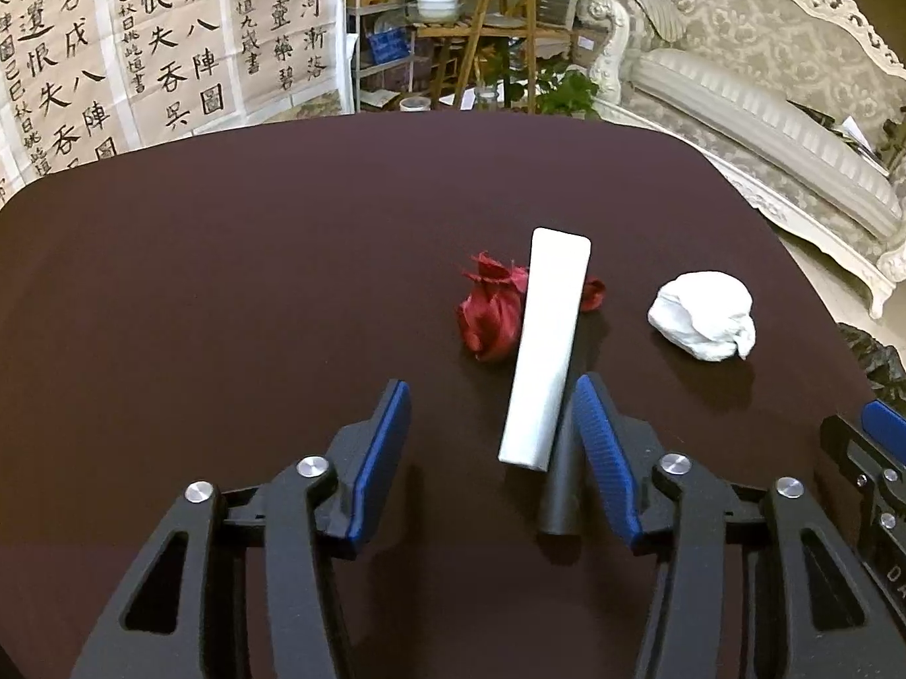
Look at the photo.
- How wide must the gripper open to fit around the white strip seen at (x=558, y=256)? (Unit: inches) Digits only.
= 0.7
